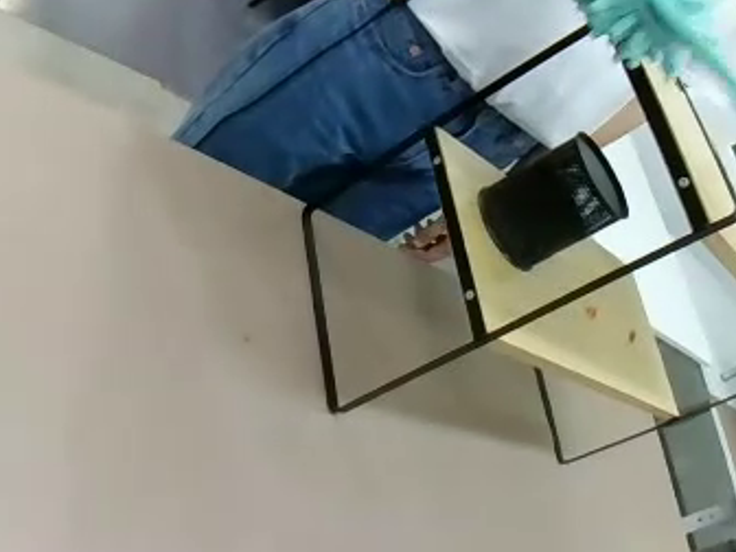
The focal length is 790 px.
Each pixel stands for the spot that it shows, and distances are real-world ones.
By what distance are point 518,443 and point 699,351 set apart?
1.16 metres

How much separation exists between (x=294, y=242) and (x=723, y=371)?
1.93 m

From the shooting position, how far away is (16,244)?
49.0 centimetres

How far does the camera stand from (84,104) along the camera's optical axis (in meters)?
0.59

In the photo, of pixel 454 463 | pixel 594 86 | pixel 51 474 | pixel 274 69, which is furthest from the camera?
pixel 274 69

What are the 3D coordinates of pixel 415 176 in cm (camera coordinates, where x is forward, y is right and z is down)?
(103.2, 6.0, -13.1)

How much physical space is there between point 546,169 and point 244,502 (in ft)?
1.12

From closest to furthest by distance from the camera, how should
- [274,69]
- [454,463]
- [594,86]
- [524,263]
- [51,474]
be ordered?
1. [51,474]
2. [524,263]
3. [454,463]
4. [594,86]
5. [274,69]

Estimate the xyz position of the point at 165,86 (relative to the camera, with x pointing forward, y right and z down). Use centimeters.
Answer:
(214.6, -56.7, -53.8)

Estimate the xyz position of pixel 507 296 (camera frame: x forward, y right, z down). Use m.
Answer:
(0.621, 0.110, 0.016)

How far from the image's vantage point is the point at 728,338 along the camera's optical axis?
2.44 m

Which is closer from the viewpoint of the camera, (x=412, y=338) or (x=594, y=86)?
(x=412, y=338)

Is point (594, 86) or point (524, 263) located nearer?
point (524, 263)

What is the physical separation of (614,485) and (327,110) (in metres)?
0.62

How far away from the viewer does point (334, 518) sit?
1.958 ft

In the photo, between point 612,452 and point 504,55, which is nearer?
point 504,55

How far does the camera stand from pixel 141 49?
2.14 meters

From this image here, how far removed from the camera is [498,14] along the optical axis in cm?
87.0

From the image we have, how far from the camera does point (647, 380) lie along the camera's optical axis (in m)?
0.80

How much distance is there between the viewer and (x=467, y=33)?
35.03 inches

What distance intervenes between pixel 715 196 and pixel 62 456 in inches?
17.44

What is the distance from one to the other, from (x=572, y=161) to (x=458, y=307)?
0.33m

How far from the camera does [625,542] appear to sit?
38.03 inches
